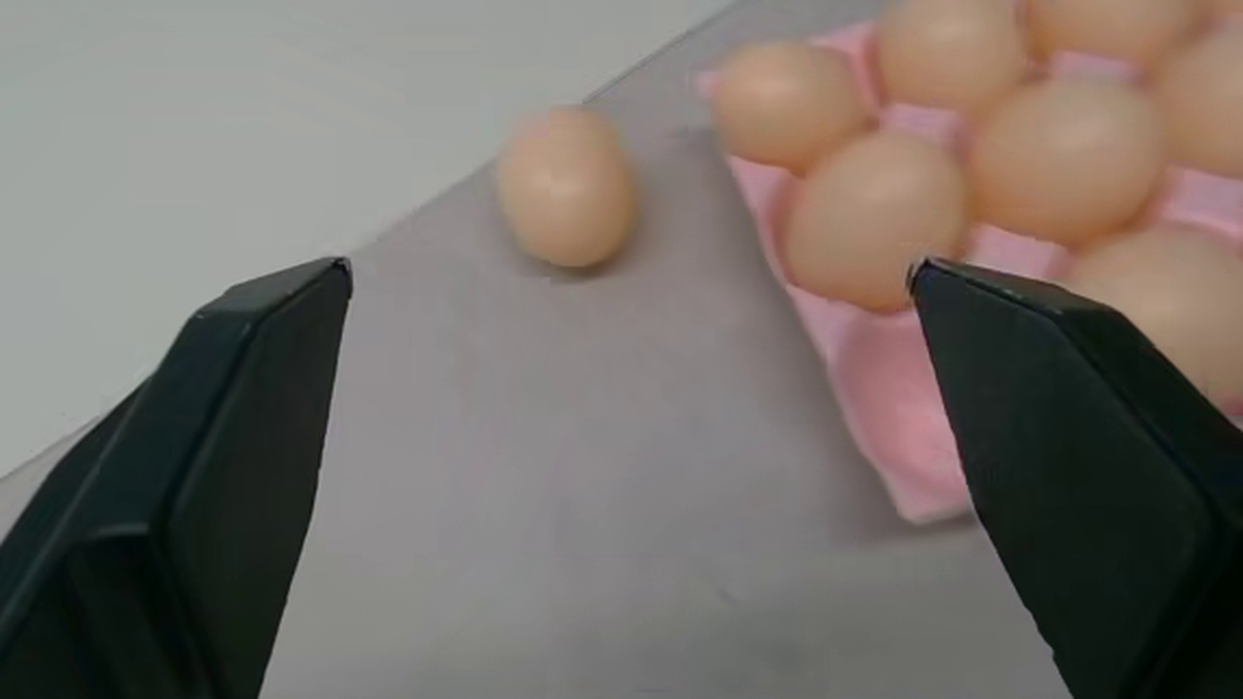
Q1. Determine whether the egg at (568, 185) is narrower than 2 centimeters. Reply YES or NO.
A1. NO

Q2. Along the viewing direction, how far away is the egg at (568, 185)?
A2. 22.7 centimeters

